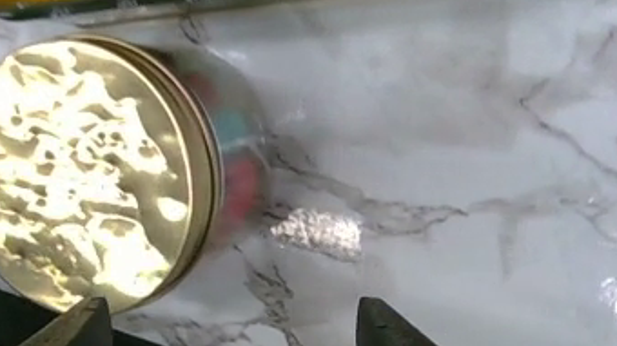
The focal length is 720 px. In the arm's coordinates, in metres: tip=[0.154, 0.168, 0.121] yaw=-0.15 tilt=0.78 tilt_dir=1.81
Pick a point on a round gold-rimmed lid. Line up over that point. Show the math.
Round gold-rimmed lid: at (84, 163)
Going straight down, the gripper lands at: (351, 231)
Error right in the picture ≈ -0.062 m
Error up in the picture ≈ 0.028 m
Picture right, in the arm's axes = (cos(yaw), sin(yaw)) = (cos(-0.15), sin(-0.15)) = (0.989, -0.149)
Picture up, in the arm's axes = (-sin(yaw), cos(yaw)) = (0.149, 0.989)
Move = error right * picture right + error up * picture up = -0.062 * (0.989, -0.149) + 0.028 * (0.149, 0.989) = (-0.057, 0.037) m
Target = tip + move = (0.154, 0.168) + (-0.057, 0.037) = (0.097, 0.205) m
Distance to move = sqrt((-0.057)^2 + 0.037^2) = 0.068 m
Lined up already (within 0.02 m)? 0.068 >= 0.02, so no
